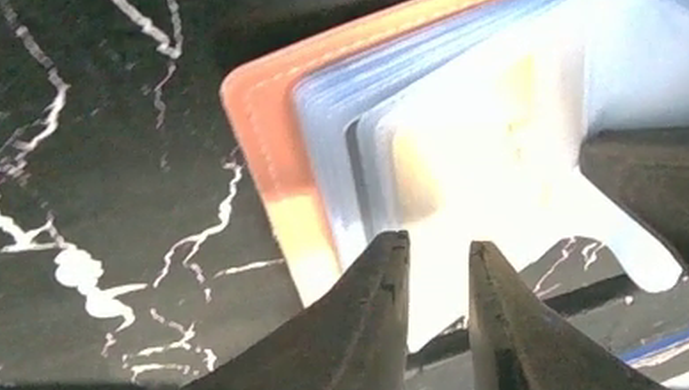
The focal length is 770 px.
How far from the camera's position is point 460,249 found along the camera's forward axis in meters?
0.19

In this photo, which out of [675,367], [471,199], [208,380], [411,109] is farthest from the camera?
[675,367]

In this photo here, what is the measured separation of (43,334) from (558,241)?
0.14m

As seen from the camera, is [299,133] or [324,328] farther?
[299,133]

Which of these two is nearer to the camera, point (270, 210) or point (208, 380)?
point (208, 380)

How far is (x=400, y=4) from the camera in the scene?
134 mm

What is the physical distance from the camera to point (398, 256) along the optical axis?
0.13 meters

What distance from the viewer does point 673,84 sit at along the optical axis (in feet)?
0.47

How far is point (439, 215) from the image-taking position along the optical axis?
177mm

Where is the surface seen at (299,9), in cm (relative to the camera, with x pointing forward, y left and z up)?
(13.0, 0.7, 3.1)

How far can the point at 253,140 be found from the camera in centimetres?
14.8

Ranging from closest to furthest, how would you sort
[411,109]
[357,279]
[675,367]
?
[357,279]
[411,109]
[675,367]

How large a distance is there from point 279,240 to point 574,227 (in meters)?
0.08

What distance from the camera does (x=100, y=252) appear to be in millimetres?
167

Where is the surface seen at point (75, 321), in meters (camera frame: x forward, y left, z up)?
(0.184, 0.060, -0.028)

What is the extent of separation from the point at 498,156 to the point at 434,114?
0.02m

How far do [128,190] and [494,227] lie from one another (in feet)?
0.28

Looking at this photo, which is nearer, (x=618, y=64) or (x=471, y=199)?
(x=618, y=64)

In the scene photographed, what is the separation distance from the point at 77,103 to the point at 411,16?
58mm

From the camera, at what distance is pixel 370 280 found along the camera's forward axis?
0.12 meters

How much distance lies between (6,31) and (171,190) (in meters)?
0.05

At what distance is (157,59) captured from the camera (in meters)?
0.13

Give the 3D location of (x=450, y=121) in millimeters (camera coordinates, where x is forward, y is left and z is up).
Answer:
(155, -22, 15)
